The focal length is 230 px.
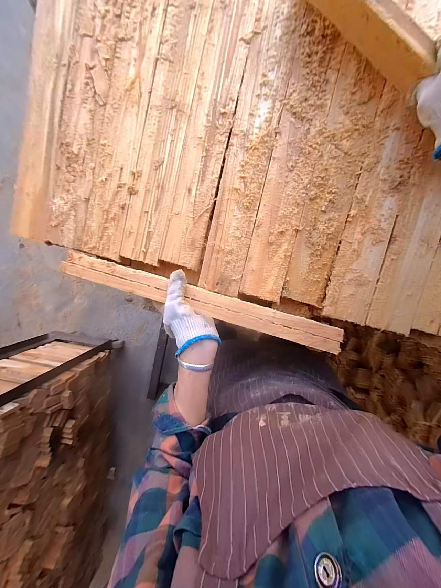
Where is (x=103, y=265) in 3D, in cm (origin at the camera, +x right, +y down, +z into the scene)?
(-20.8, -5.0, 40.8)

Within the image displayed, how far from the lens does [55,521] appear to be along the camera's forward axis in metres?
1.213

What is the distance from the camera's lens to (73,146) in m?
0.399

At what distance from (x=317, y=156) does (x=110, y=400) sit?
1836 mm

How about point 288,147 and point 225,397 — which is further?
point 225,397

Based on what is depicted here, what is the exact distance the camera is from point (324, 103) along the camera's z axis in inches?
14.36

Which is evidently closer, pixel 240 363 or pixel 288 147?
pixel 288 147

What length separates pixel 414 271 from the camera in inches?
15.01

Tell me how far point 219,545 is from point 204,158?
47.0 centimetres

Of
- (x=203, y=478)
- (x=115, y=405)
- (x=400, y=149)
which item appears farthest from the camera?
(x=115, y=405)

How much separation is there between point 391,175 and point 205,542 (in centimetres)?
51.0

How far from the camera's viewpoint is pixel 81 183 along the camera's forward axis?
0.405 metres

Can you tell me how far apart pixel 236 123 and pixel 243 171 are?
7.8 cm

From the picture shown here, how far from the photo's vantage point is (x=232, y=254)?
1.301 ft

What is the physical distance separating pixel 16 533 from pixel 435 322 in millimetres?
1681

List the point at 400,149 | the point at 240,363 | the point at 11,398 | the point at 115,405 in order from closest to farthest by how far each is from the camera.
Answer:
the point at 400,149
the point at 240,363
the point at 11,398
the point at 115,405

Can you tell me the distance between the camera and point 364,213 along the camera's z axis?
1.234ft

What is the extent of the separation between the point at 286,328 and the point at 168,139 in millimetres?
375

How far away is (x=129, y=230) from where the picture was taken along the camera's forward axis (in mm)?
408

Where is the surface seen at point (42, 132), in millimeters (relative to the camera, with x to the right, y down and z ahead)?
(-314, -284, 405)

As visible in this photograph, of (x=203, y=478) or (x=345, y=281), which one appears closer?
(x=203, y=478)

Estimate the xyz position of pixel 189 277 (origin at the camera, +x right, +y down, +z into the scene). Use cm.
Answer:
(-6.0, -3.2, 44.4)

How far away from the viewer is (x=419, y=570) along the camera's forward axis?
117mm
